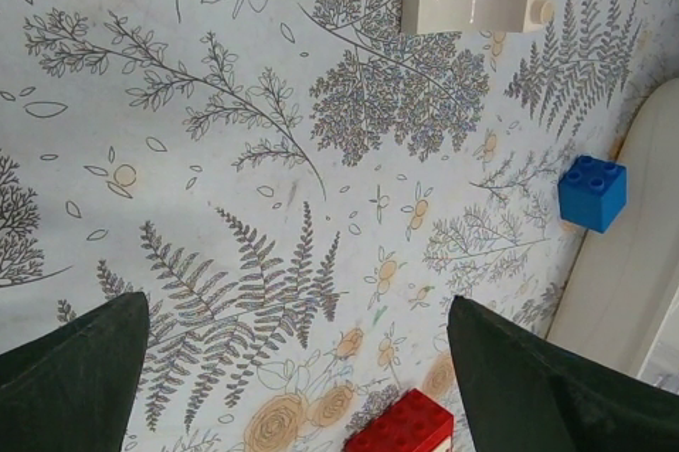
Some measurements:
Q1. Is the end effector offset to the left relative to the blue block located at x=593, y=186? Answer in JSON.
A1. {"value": true}

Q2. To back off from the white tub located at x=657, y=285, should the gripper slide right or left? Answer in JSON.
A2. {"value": "left"}

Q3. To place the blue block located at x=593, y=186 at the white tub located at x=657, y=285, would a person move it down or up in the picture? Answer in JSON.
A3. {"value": "down"}

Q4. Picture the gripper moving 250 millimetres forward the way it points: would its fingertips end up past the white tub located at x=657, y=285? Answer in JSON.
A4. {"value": true}

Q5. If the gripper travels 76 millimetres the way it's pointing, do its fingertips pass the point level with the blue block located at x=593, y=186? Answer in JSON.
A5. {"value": false}

